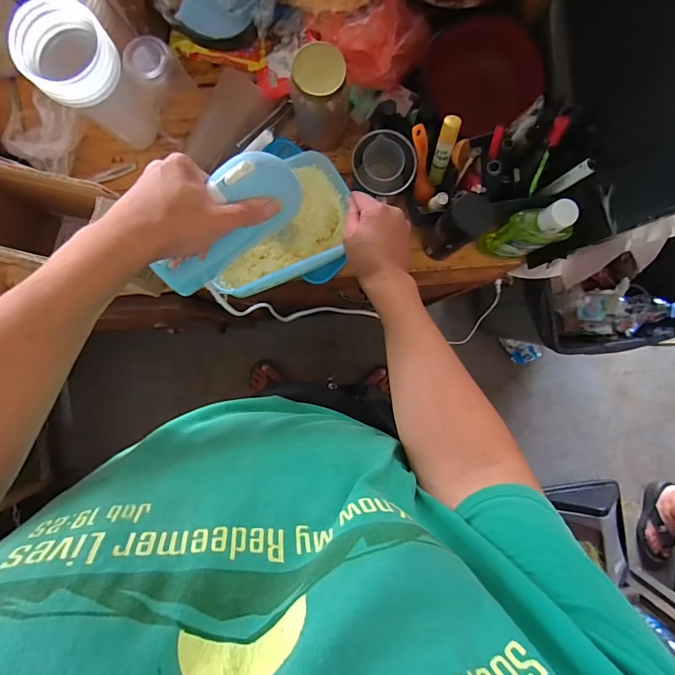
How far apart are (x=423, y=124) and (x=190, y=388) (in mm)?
1159

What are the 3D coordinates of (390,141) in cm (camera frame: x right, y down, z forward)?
(7.0, -25.8, 54.8)

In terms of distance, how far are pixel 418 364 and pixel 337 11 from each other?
1.553 feet

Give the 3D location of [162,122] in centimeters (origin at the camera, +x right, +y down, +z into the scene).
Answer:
(-24.9, -30.6, 59.9)

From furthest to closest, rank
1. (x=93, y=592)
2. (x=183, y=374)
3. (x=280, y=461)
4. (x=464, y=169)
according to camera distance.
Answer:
1. (x=183, y=374)
2. (x=464, y=169)
3. (x=280, y=461)
4. (x=93, y=592)

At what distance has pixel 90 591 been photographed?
19.6 centimetres

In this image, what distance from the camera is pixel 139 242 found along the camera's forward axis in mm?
313

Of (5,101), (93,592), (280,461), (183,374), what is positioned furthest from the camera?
(183,374)

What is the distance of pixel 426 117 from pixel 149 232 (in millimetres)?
385

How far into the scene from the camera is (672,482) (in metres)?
1.471

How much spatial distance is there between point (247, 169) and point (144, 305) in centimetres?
34.7

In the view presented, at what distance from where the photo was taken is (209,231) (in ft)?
1.136

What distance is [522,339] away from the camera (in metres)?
1.411

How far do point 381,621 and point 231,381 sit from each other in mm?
1321

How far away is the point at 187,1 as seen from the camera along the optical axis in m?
0.503

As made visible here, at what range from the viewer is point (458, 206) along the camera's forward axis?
1.545 feet

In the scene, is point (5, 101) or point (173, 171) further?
point (5, 101)

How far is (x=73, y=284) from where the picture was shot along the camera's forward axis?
0.947 feet

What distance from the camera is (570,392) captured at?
1455 mm

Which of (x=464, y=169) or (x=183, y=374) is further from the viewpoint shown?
(x=183, y=374)

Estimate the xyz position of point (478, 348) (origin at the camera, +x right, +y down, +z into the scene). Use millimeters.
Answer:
(506, 41, 1488)

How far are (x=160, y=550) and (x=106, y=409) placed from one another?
4.957ft
